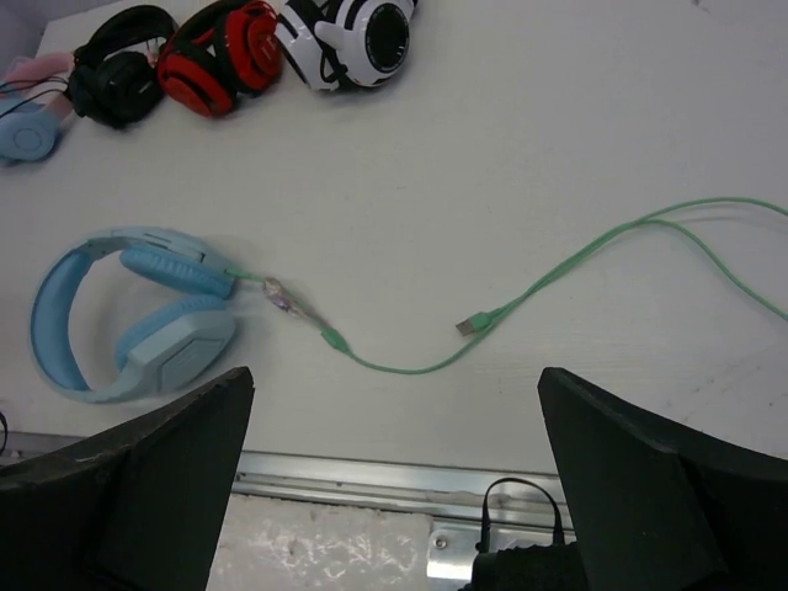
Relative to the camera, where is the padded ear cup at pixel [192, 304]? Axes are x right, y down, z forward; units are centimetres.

[-19.4, 0.5, 45.1]

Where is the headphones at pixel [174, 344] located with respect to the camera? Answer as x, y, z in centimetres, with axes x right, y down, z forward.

[-20.2, 4.0, 43.0]

